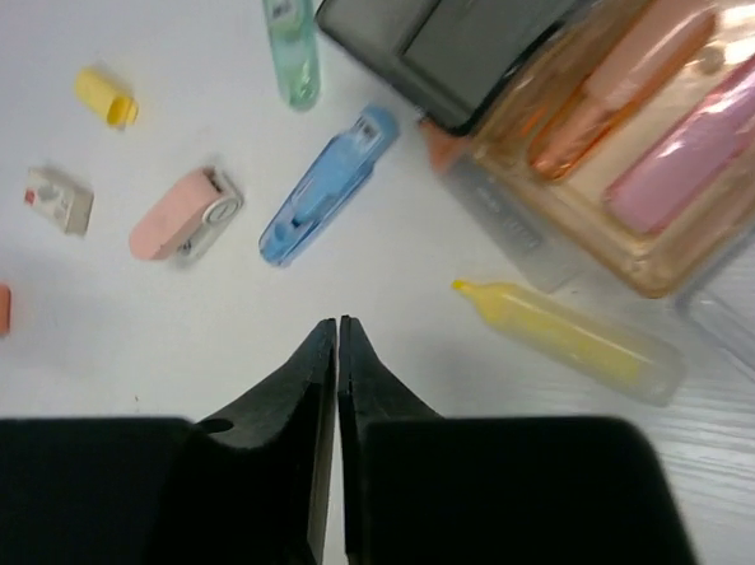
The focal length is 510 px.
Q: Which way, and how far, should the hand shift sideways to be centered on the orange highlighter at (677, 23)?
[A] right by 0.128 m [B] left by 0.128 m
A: [A]
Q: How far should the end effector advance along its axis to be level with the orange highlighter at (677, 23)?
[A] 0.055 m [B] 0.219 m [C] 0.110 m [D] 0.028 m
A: [C]
